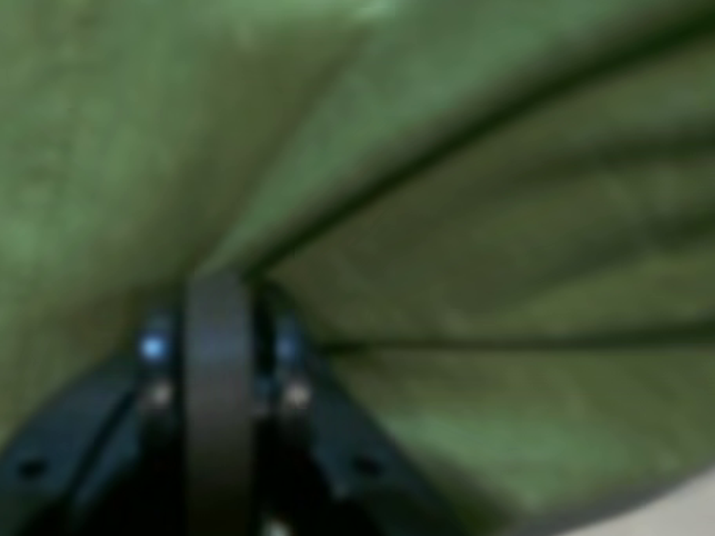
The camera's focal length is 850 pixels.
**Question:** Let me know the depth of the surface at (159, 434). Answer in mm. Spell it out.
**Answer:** Ninety-two millimetres.

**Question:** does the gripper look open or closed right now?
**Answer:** closed, or nearly so

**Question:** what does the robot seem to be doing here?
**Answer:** grasping or handling some fabric

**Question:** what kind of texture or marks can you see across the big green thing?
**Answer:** it has creases and dark fold lines that fan out from near the gripper tip toward the right.

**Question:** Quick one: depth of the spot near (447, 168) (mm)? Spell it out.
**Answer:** One hundred fourteen millimetres.

